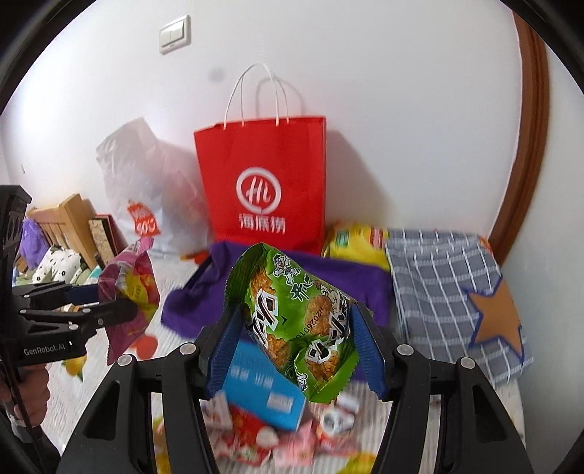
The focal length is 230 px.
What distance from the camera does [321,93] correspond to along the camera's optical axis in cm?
34.2

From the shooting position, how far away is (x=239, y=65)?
0.320 metres

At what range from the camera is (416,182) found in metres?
0.412

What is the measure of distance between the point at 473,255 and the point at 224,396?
1.578 feet

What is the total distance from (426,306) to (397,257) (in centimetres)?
10.1

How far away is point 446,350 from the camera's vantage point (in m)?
0.246

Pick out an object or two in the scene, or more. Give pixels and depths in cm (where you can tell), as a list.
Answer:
- green rice-cracker bag (299, 320): 9.4 cm
- yellow snack pack (357, 240): 43.8 cm
- blue box (263, 394): 19.7 cm
- purple fabric bag (343, 280): 40.0 cm
- star (498, 317)

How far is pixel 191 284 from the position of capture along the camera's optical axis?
36.8cm

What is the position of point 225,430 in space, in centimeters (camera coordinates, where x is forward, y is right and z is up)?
(16.4, -7.2, -18.5)

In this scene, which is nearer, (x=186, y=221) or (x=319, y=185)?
(x=319, y=185)

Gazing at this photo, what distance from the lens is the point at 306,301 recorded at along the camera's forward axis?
98 millimetres

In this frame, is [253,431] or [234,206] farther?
[234,206]

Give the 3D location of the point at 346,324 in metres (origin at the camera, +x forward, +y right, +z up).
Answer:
(0.103, 0.024, -0.037)

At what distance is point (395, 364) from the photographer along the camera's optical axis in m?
0.067

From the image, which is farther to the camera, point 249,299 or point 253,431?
point 253,431

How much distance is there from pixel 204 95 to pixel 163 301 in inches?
16.88

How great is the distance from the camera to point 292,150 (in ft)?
1.030

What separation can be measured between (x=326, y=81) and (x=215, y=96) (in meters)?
0.225
